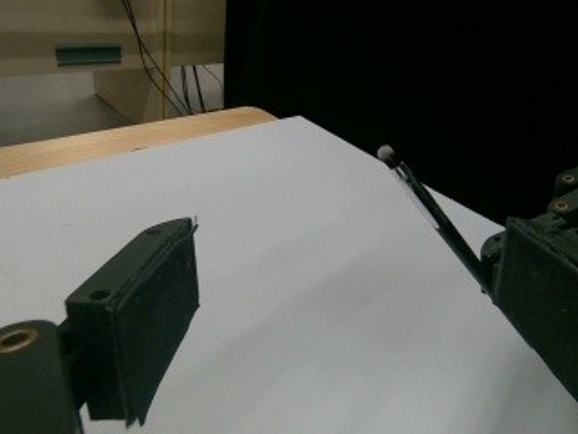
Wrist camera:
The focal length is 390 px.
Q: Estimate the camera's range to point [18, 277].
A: roughly 28.1 cm
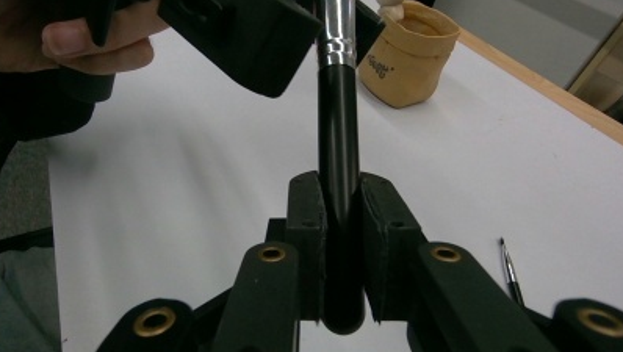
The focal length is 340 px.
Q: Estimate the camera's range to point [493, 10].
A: roughly 133.4 cm
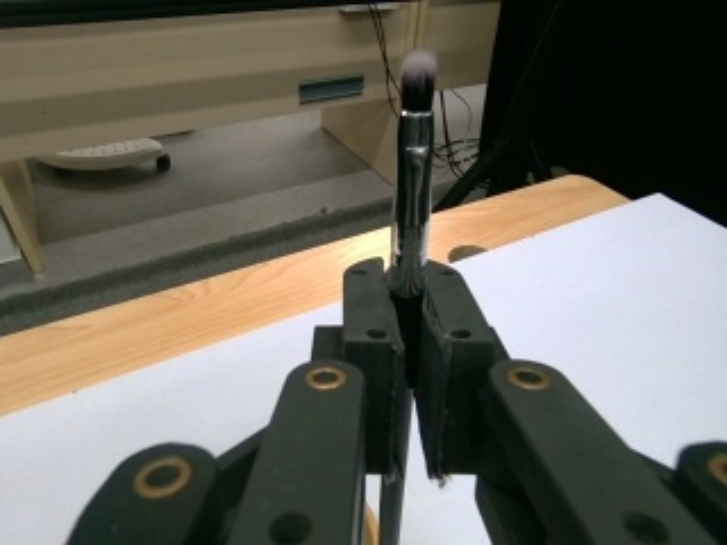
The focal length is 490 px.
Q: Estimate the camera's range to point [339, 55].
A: roughly 139.5 cm
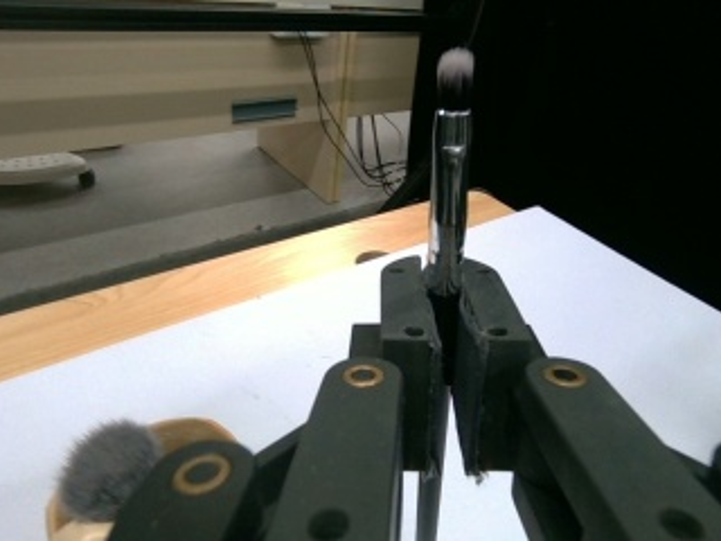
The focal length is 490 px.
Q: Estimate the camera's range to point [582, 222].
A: roughly 134.2 cm
